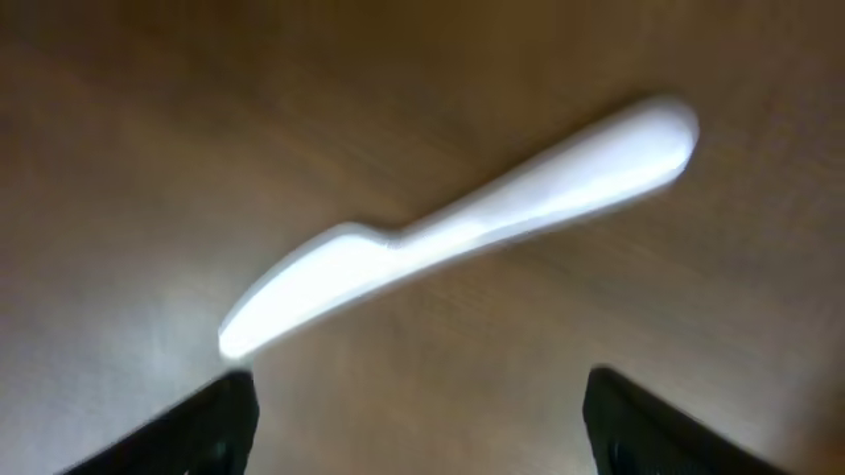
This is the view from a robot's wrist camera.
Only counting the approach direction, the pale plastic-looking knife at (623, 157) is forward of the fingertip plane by 5.6 cm.
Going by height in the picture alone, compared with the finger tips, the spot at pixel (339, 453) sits lower.
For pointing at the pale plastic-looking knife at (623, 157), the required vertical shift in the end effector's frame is up.
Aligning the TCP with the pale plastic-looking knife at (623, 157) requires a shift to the right.
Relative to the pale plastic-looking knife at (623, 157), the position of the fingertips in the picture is lower.
